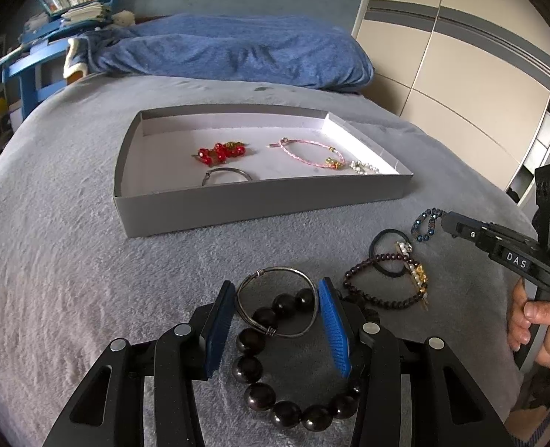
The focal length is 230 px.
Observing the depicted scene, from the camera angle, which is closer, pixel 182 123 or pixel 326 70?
pixel 182 123

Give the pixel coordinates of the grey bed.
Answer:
[56, 263]

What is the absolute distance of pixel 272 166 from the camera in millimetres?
238

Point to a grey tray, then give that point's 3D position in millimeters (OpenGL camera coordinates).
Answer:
(241,204), at (-23, 13, -154)

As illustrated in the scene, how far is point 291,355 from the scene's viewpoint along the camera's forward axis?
104mm

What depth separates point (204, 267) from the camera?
0.440 ft

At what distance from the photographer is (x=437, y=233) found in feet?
0.72

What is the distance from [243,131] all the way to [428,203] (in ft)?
0.92

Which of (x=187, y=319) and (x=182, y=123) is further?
(x=182, y=123)

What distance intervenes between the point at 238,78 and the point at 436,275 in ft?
3.03

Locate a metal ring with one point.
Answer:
(226, 176)

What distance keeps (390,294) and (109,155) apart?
1.016 feet

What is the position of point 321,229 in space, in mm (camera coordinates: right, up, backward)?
(38, -5, -181)

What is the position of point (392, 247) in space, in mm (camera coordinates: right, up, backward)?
(105, -21, -183)

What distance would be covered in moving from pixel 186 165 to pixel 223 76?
0.76 metres

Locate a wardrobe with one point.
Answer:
(463, 71)

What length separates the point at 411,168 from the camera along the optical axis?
1.161 feet

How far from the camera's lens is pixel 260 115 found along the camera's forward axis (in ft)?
0.99

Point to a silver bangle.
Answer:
[276,305]

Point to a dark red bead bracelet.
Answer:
(382, 281)

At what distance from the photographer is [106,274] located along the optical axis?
0.367 ft

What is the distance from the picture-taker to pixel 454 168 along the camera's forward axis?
0.47 meters
